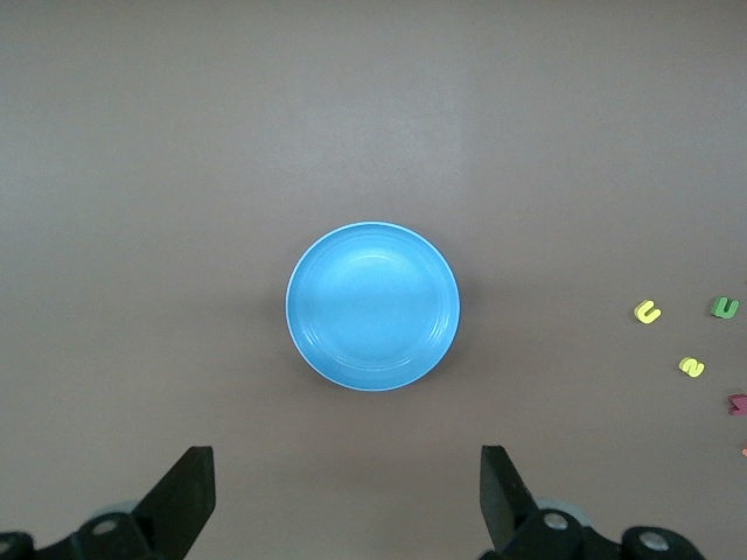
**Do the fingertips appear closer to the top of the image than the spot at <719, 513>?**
yes

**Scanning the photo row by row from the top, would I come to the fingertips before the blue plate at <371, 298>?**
no

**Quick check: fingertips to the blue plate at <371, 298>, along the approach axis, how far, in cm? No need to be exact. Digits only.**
37

